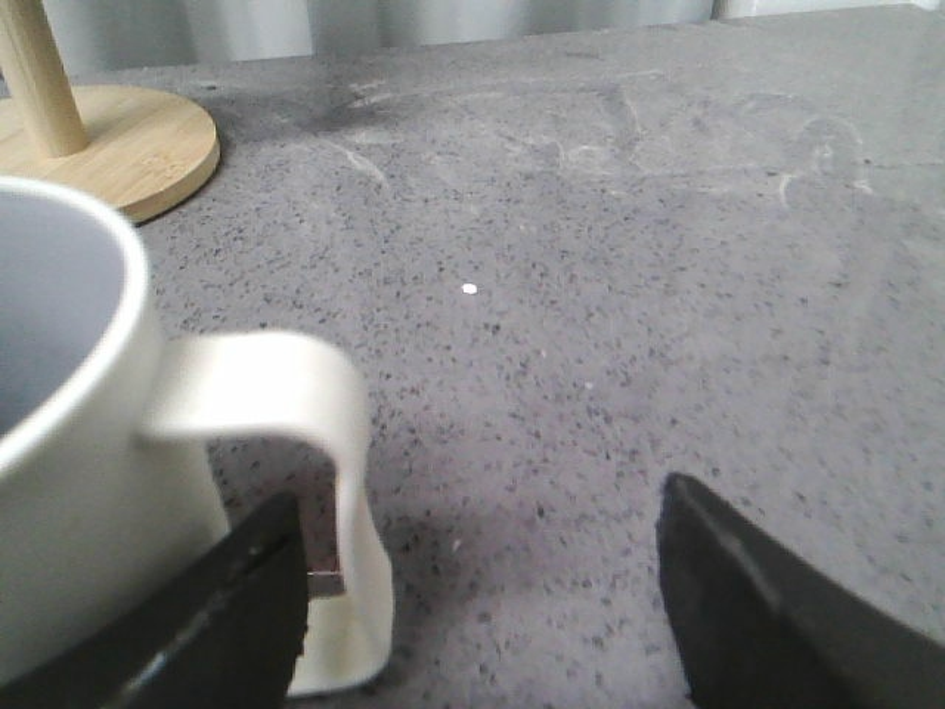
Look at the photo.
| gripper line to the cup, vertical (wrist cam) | Up: 34 mm. |
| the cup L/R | Left. |
